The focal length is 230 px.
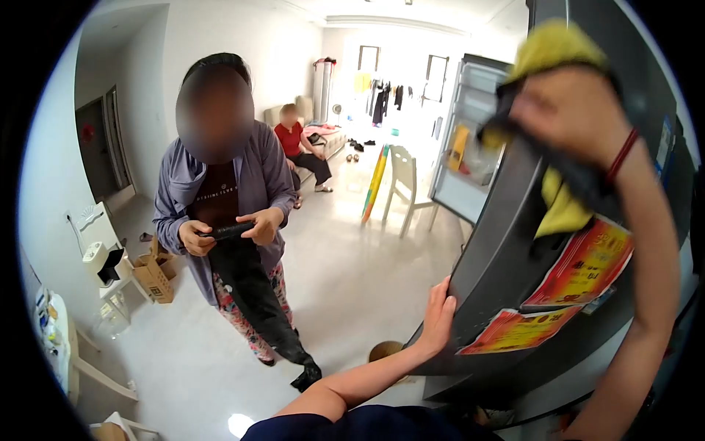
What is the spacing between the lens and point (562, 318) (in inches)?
13.39

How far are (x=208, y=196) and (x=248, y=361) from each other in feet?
4.025

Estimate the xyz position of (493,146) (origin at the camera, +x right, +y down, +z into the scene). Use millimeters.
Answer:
(146, -83, 213)

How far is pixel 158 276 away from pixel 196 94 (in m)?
1.735

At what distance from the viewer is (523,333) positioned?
37.8cm

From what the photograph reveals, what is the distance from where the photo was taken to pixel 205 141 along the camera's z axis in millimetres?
442

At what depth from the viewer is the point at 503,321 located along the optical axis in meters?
0.343

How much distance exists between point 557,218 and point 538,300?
8.49 inches

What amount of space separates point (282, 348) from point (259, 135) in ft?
3.016

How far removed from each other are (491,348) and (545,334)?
0.165 m

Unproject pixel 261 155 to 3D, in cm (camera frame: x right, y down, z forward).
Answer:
(-32.1, -21.0, 64.7)

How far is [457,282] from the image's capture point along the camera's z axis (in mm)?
369

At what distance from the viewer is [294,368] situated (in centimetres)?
118.4

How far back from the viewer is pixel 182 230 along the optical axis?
0.417 m

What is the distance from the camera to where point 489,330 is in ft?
1.197

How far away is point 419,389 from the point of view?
116.7cm

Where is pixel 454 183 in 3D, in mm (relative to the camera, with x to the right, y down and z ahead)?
(542, -226, 1255)
